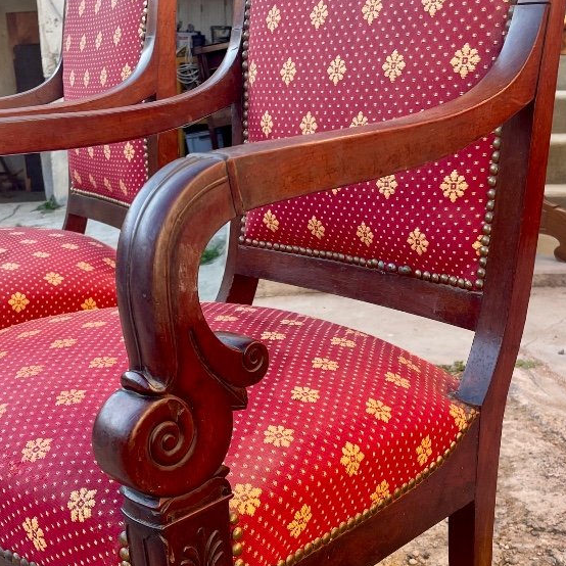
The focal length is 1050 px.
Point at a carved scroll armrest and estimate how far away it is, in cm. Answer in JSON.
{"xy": [179, 229], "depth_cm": 77.2}
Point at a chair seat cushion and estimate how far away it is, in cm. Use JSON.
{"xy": [278, 446], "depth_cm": 93.4}
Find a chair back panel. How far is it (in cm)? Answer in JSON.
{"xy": [388, 44], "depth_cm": 116.3}
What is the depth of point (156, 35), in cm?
157.3
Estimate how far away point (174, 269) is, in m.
0.770
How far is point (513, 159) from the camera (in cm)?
107.4
